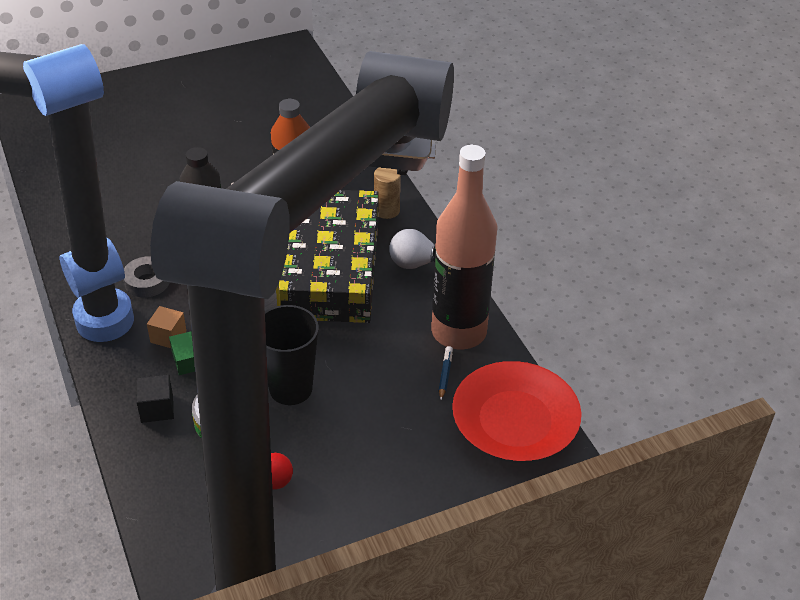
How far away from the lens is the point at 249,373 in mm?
856

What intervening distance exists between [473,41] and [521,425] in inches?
91.83

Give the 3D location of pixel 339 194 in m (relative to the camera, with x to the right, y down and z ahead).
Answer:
(-0.088, -0.154, 1.665)

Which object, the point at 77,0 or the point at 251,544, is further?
the point at 77,0

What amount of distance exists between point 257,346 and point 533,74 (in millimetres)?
2728

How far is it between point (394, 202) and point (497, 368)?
1.135ft

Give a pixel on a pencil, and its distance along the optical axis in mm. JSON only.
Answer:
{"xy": [445, 371], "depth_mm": 1489}

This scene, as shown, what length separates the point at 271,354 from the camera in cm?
137.7

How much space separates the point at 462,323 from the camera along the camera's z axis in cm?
149.4

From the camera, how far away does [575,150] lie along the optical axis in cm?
317.0

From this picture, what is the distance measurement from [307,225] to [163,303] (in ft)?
0.749

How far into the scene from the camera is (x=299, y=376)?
4.638ft

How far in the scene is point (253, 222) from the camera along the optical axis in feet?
2.524

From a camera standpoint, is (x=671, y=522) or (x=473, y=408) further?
(x=473, y=408)

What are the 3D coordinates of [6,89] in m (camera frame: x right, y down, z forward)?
(-0.426, -0.228, 1.235)

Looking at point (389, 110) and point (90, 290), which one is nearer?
point (389, 110)

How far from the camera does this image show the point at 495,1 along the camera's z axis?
3.729 metres

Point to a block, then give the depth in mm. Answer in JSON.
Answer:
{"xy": [165, 326], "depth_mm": 1502}

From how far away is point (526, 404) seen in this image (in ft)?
4.784
